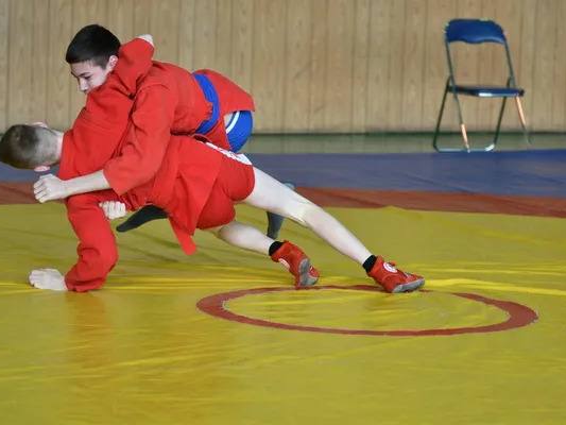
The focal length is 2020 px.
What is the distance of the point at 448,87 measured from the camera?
48.4 ft

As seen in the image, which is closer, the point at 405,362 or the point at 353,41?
the point at 405,362

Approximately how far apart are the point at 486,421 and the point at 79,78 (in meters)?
2.64

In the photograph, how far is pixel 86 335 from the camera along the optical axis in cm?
489

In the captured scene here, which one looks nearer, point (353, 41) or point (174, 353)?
point (174, 353)

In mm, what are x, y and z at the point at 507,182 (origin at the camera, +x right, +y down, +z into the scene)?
(1236, -167, 11168)

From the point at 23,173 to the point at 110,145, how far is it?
17.6 feet

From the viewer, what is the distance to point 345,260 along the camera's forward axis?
22.7 ft

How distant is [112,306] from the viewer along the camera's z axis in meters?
5.51

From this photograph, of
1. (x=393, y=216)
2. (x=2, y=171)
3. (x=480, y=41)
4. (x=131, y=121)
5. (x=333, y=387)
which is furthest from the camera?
(x=480, y=41)

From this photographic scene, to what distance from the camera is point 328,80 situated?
1630 centimetres

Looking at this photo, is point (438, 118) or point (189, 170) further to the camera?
point (438, 118)

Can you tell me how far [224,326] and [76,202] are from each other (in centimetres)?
100

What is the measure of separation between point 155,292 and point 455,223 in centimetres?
262

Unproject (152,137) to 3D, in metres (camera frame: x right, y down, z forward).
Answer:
(-0.37, -0.21, 5.74)

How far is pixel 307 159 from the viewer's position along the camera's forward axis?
13.0 metres

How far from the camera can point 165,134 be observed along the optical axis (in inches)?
229

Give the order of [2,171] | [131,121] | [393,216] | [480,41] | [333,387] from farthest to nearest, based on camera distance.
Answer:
[480,41], [2,171], [393,216], [131,121], [333,387]

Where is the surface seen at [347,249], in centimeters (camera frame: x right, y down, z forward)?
(19, 11, 607)

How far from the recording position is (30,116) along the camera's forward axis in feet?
49.5

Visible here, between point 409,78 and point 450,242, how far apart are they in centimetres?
918

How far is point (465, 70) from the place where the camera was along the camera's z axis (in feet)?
55.3

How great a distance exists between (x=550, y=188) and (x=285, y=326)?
587cm
